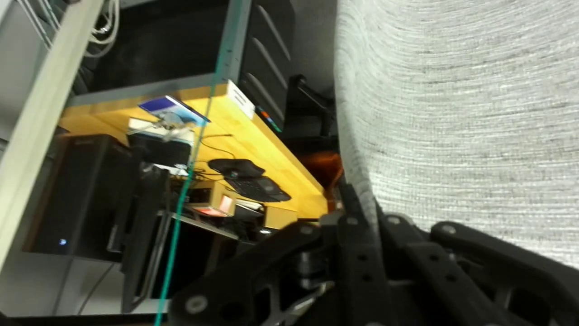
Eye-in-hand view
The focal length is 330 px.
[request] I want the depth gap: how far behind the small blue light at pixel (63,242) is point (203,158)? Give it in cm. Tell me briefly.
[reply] Just about 32.6 centimetres.
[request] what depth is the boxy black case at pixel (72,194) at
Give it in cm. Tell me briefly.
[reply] I'd estimate 115.9 centimetres.
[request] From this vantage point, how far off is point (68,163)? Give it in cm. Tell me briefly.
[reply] Its depth is about 122.6 centimetres.
